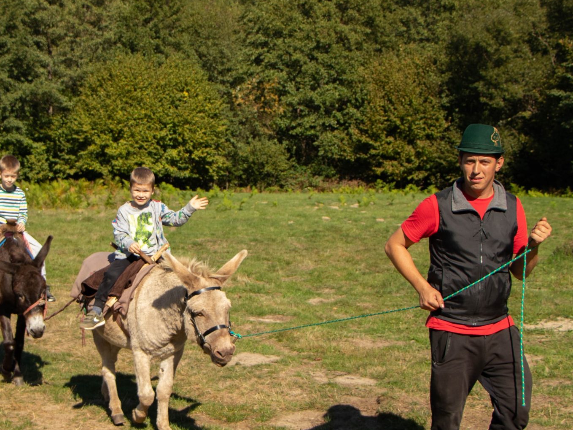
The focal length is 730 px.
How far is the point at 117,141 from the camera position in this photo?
50.2 m

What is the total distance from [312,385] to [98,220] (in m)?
16.9

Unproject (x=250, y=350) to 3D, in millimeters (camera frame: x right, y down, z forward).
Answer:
(-581, 2176, 11631)

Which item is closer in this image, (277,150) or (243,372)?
(243,372)

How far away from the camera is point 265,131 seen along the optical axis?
57.3 meters

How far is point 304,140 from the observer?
190 ft

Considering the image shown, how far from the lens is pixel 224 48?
62550 mm

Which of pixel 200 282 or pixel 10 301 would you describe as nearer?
pixel 200 282

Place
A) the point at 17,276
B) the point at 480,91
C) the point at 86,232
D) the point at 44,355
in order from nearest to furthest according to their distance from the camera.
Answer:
the point at 17,276 → the point at 44,355 → the point at 86,232 → the point at 480,91

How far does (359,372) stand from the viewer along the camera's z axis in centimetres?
1041

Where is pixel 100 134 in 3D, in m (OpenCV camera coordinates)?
(-12.93, -5.58, 49.87)

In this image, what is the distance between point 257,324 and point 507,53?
41406mm

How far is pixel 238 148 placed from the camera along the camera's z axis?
178 feet

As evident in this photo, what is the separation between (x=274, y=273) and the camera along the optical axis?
17.1 m

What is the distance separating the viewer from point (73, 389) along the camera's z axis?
9661mm

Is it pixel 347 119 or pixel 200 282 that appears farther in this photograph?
pixel 347 119

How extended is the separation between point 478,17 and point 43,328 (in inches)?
1877

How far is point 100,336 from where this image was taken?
8656mm

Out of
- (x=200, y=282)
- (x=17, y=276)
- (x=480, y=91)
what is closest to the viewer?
(x=200, y=282)

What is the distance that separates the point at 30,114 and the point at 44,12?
7.41m

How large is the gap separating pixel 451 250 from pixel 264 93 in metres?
53.5

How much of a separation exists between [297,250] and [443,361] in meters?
13.6

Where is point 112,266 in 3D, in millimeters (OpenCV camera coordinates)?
(-2050, 607, 8447)
